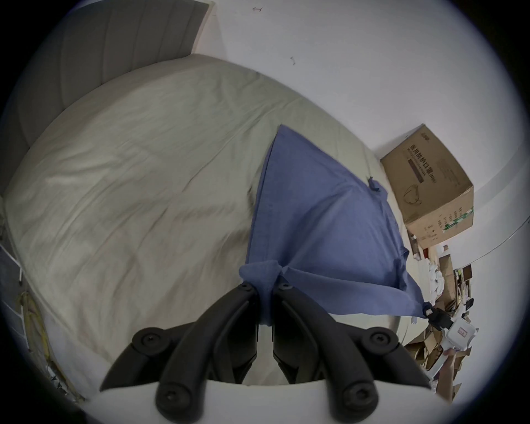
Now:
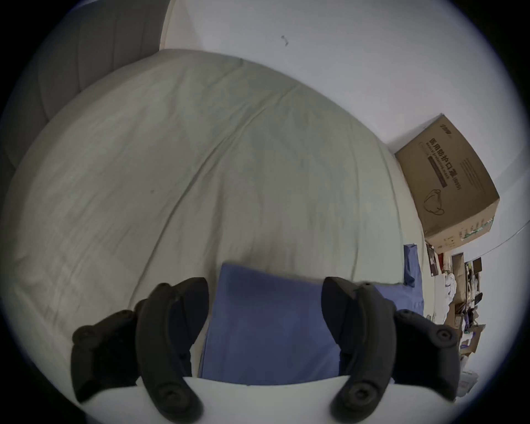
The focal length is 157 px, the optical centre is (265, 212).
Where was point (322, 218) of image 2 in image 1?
[308, 167]
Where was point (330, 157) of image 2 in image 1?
[317, 142]
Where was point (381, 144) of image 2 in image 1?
[368, 150]
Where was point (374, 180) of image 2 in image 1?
[352, 165]
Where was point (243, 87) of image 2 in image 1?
[261, 94]
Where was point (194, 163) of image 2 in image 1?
[238, 126]
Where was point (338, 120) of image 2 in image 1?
[328, 125]
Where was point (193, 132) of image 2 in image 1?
[235, 112]
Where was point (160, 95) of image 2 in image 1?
[209, 88]
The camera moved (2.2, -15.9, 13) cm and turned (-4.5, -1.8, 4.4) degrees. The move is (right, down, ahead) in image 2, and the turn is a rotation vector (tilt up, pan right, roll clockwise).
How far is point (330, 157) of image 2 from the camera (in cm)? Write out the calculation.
Match in image 1: (317, 142)
Lens distortion: too large to triangulate
Depth by eye ≈ 31.6 cm
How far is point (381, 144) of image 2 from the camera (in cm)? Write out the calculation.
Match in image 1: (368, 150)
Lens distortion: too large to triangulate
Depth by eye ≈ 67.0 cm
